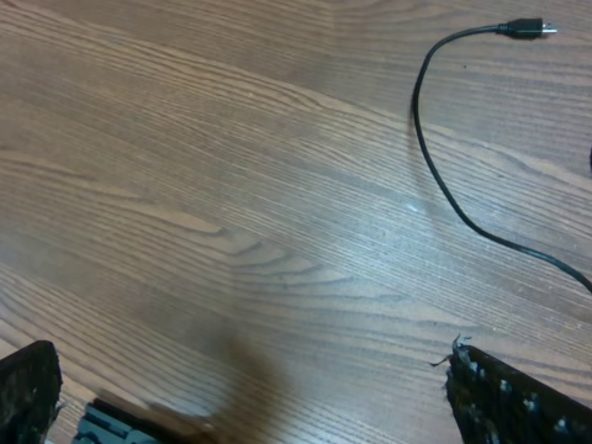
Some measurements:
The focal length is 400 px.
Operator: what correction lines the end effector up with the black plug? horizontal and vertical
Robot: 25.4 centimetres to the right / 7.2 centimetres up
Operator: Compute the distance along the gripper's forward axis from the finger tips to the black plug.
Robot: 34.9 centimetres
